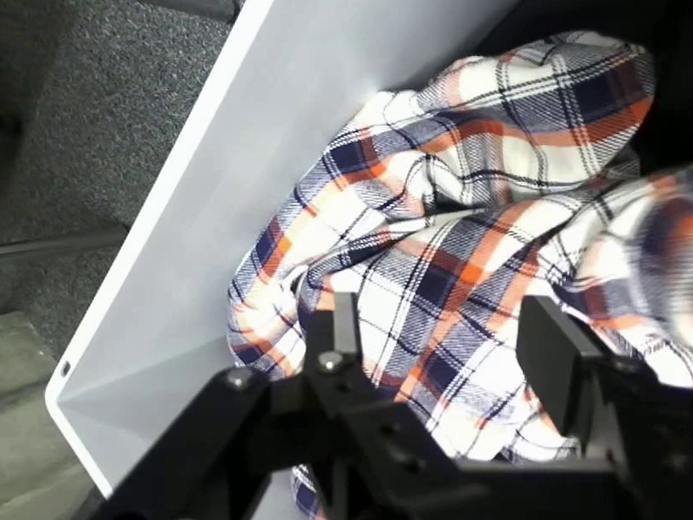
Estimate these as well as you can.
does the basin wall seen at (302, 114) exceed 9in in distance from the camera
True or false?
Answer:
true
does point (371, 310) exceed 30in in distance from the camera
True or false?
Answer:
false
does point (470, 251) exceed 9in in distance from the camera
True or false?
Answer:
true
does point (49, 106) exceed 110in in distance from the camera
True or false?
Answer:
false
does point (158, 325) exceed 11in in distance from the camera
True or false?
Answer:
true
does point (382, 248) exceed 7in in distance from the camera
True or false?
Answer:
true
